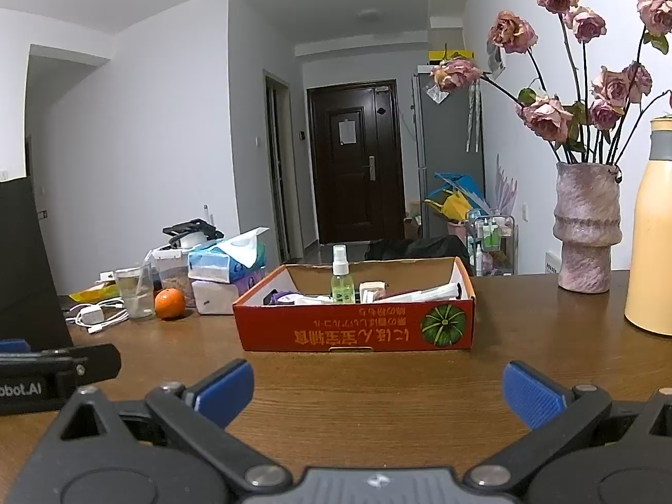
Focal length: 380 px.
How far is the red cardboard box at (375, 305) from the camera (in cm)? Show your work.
Real size ≈ 32.3 cm
Edge pixels: (233, 310), (474, 302)
Apparent size = √((474 - 233)² + (310 - 302)²) = 241 px
Depth = focal length × real size / apparent size = 380 × 32.3 / 241 = 50.9 cm
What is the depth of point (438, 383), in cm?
41.8
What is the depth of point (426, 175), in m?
3.136
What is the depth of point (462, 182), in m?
2.729
